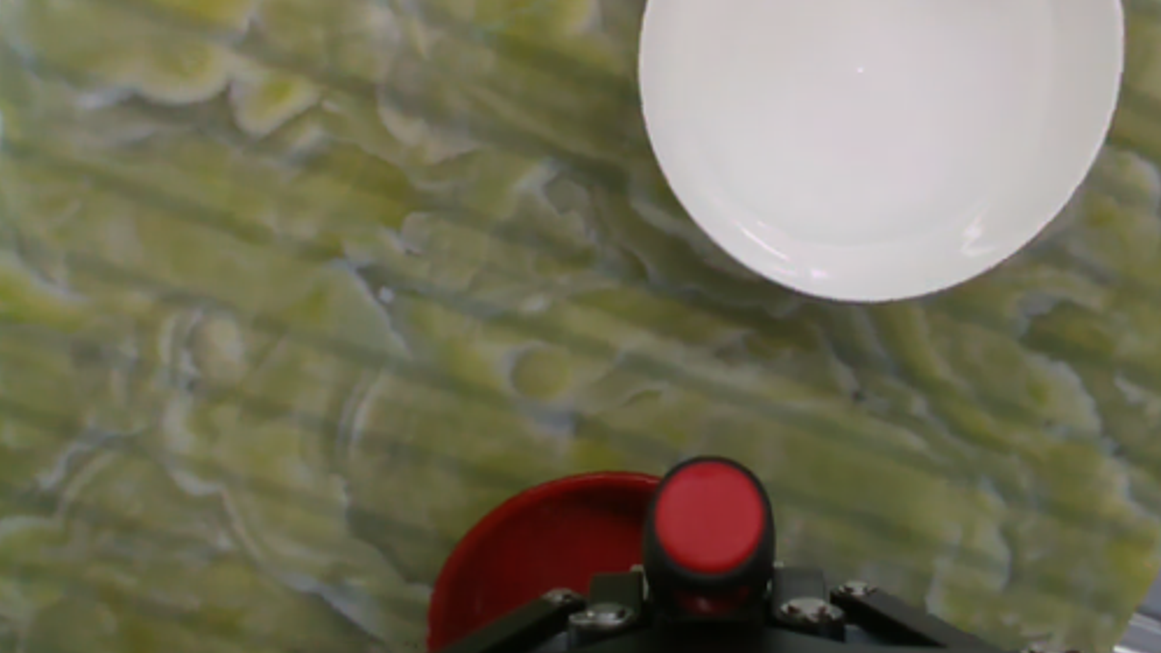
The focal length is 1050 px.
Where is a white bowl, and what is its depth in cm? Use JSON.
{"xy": [884, 47], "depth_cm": 45.3}
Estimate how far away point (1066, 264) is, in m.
0.508
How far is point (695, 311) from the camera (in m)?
0.500
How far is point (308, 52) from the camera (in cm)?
45.6
